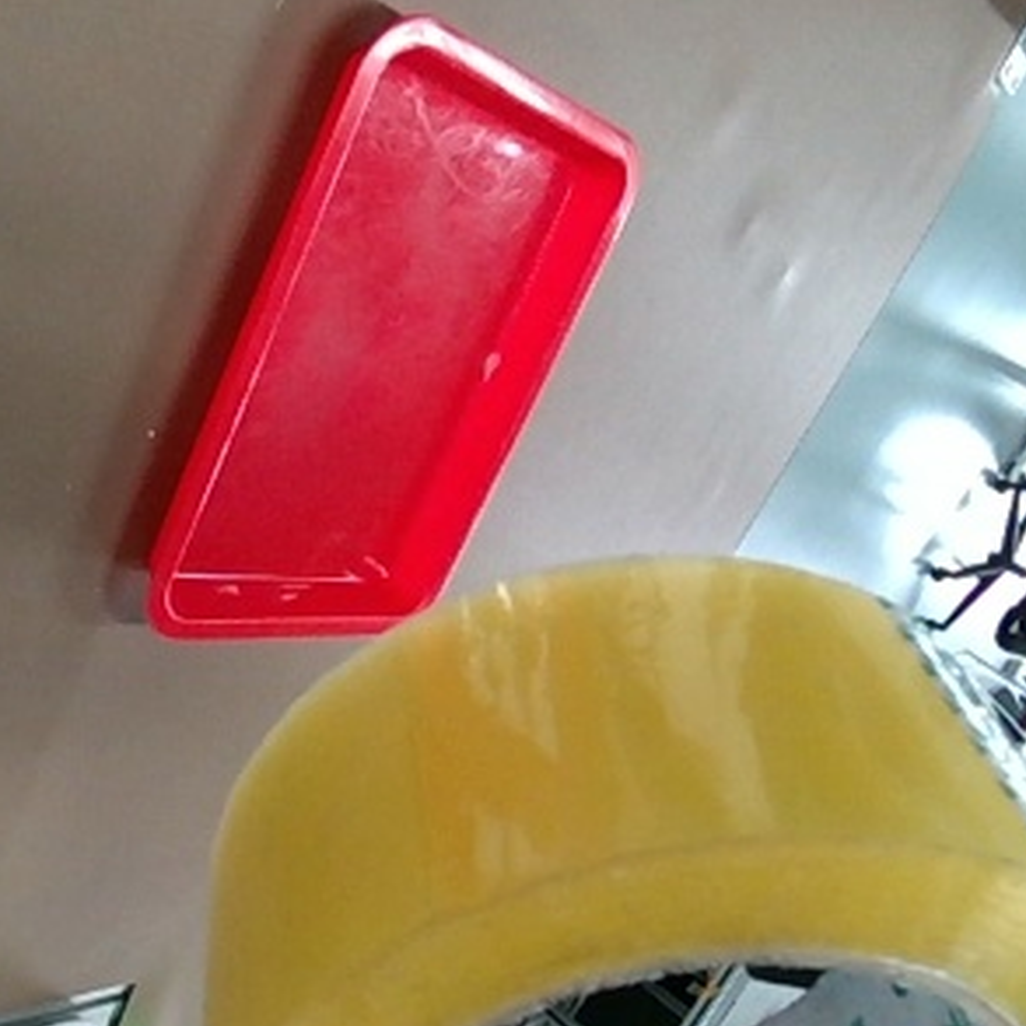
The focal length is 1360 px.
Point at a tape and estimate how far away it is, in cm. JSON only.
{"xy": [639, 768], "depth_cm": 12.0}
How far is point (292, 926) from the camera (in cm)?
13.1
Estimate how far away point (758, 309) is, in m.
1.125
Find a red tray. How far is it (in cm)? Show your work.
Location: (460, 201)
Edges: (244, 637), (519, 73)
Size in the image = √((519 - 244)² + (637 - 73)²) = 627 px
Real size ≈ 34.4 cm
Depth = focal length · real size / size in the image = 1360 · 34.4 / 627 = 74.6 cm
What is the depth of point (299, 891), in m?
0.133
